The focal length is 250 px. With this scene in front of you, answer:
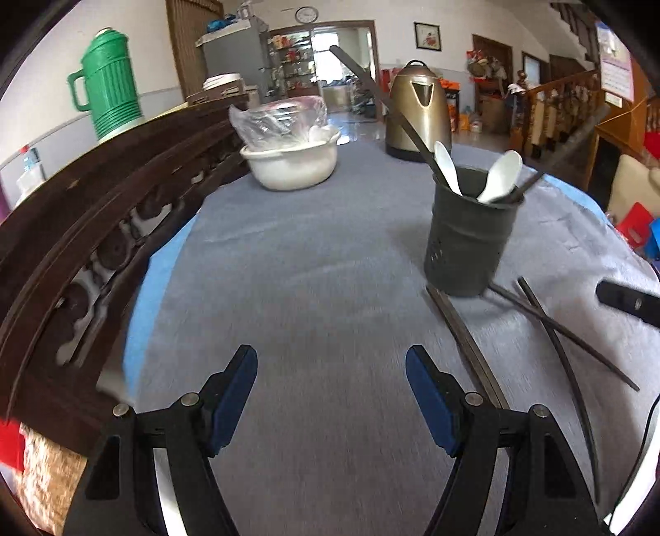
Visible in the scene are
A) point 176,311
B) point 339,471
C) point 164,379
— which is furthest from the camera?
point 176,311

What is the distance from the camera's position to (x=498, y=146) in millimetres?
2609

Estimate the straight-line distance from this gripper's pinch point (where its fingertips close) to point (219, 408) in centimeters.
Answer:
7.1

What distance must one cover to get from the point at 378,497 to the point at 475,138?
4.187m

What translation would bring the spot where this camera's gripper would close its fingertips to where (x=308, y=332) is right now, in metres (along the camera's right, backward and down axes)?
(-0.017, -0.087, 0.008)

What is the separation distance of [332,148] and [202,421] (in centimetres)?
45.8

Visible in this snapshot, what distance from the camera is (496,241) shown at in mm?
173

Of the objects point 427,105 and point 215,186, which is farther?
point 215,186

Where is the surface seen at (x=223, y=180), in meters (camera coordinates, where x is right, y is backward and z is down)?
(-0.267, -0.568, -0.262)

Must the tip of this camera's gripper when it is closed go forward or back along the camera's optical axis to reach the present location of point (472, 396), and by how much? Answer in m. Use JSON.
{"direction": "back", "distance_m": 0.059}

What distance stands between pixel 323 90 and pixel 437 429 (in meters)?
4.951

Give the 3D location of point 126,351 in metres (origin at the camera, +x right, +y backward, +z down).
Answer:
(-0.233, -0.214, 0.079)

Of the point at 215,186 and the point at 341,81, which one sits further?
the point at 341,81

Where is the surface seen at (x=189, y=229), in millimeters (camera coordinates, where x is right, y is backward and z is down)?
(-238, -380, -92)

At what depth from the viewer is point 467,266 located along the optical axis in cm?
19.5

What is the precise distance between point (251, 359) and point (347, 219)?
0.904ft

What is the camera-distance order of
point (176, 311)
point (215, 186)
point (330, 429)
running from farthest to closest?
point (215, 186) → point (176, 311) → point (330, 429)

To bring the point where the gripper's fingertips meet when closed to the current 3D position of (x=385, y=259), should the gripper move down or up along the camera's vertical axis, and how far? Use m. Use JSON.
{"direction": "up", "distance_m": 0.061}

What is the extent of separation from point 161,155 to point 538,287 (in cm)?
58.9

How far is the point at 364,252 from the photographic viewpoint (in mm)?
286

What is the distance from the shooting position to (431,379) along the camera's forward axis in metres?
0.085

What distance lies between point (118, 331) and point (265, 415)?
259mm

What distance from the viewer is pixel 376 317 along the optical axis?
0.221 meters

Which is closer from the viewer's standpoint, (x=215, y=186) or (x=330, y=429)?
(x=330, y=429)

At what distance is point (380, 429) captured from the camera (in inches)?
5.99

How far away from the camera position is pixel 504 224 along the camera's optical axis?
6.31 inches

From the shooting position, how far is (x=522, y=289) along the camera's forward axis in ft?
0.707
